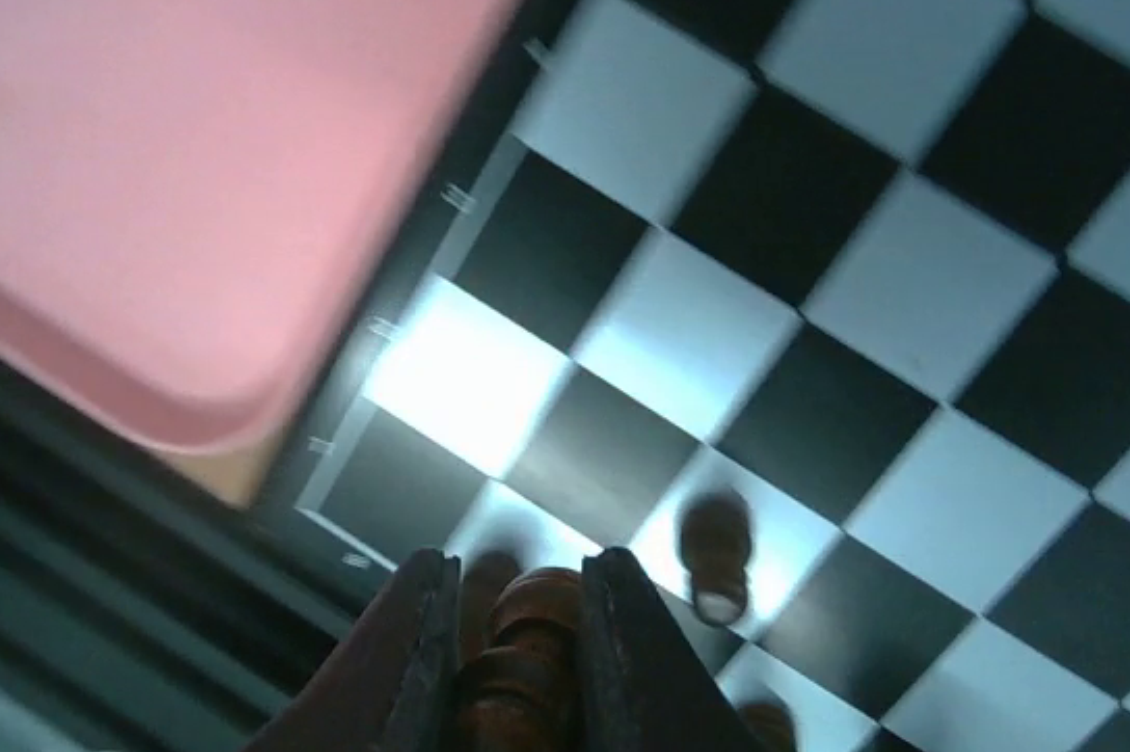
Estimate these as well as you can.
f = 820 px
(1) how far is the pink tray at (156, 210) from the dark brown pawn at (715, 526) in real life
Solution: approximately 14.3cm
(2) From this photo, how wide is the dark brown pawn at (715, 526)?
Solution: approximately 1.2cm
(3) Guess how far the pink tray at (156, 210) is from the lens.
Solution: approximately 19.0cm
